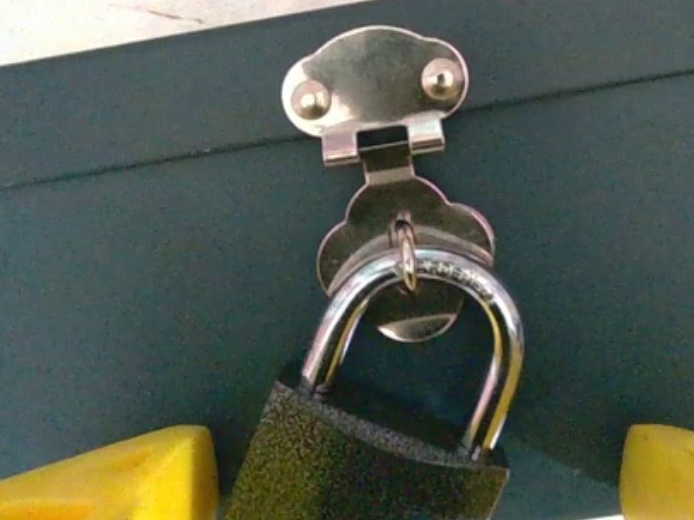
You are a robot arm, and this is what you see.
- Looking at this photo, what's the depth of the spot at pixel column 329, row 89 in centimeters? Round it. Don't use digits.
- Nine centimetres.
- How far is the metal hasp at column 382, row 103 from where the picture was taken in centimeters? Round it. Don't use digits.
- Nine centimetres.
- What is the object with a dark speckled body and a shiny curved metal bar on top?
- A padlock
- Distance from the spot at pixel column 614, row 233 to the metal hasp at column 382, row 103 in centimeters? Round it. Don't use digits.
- Four centimetres.
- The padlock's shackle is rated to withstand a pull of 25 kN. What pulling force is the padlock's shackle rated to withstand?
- 25 kN
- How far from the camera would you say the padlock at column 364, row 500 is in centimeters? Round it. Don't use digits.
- Eight centimetres.
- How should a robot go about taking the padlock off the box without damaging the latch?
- Unlock it first, then slide the shackle gently out of the loop.
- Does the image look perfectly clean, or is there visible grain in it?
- Visible grain
